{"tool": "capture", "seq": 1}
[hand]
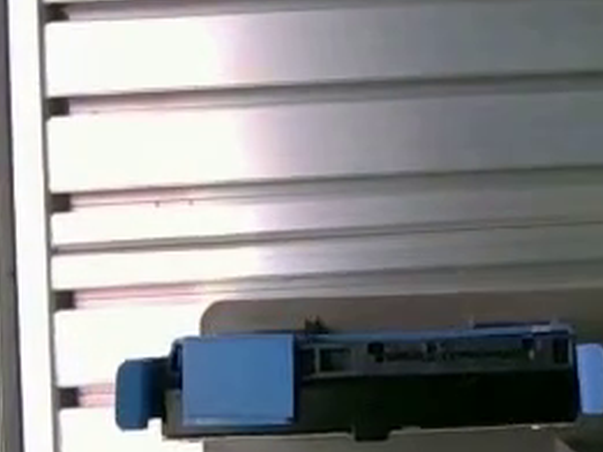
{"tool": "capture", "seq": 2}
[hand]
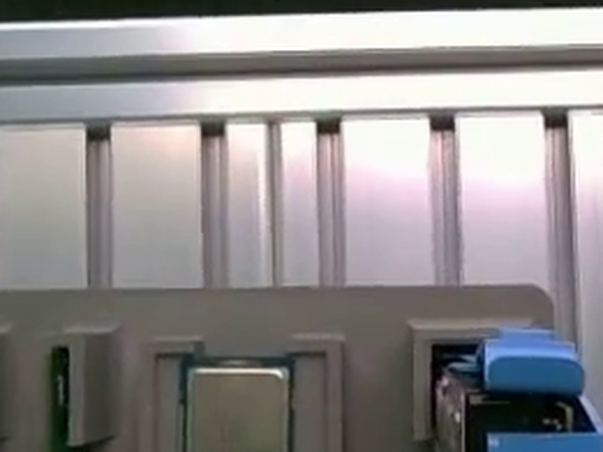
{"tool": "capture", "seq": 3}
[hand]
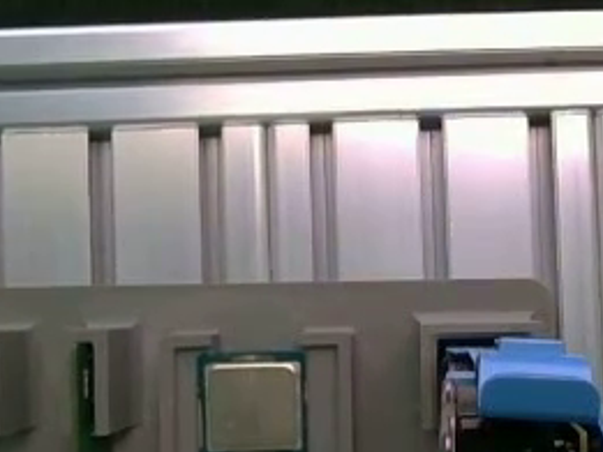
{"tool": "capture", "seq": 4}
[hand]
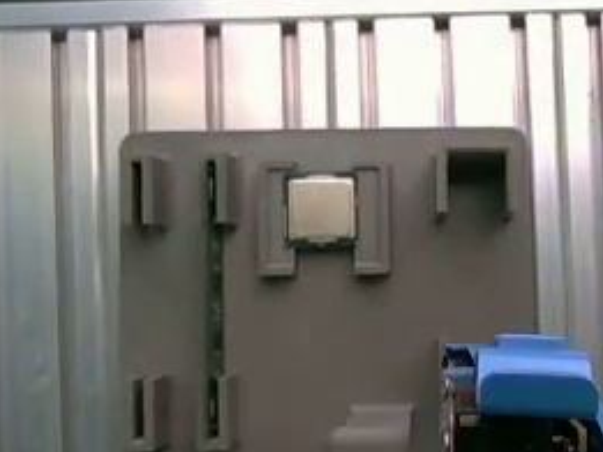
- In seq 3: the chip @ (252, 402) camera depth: 0.31 m
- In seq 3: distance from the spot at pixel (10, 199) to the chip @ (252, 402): 0.12 m
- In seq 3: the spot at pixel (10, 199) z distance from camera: 0.35 m
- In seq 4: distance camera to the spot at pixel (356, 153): 0.47 m
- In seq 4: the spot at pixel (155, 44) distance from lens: 0.49 m
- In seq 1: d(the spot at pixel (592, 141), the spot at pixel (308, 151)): 0.12 m
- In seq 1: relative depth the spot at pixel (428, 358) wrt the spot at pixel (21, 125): -0.18 m
